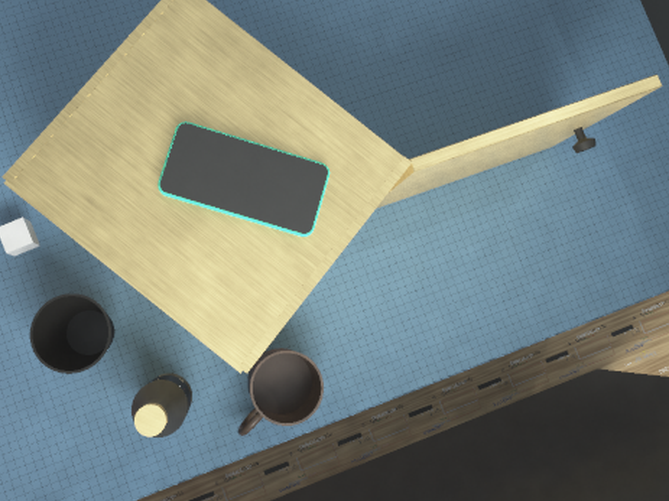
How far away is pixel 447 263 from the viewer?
3.169 ft

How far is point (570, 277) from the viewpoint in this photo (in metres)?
0.991

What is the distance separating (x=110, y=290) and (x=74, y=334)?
7.1 centimetres

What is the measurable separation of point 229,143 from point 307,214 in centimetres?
10.2

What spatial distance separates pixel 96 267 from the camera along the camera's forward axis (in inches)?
35.10

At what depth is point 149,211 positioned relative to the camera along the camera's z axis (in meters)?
0.659

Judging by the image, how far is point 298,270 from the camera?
67.5cm

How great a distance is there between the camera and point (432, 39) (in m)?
0.999

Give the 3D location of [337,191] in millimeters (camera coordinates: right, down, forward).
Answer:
(3, -59, 690)

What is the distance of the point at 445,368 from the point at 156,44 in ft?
1.829

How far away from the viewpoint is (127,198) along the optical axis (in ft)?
2.155

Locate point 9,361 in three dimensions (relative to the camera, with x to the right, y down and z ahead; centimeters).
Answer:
(-41.2, 14.2, 86.2)

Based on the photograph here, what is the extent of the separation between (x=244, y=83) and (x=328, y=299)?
13.75 inches

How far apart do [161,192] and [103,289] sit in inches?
11.32

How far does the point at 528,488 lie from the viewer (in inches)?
41.57

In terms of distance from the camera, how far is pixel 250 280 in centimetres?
66.7

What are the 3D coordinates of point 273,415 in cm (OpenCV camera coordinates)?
(-7.7, 20.8, 88.4)
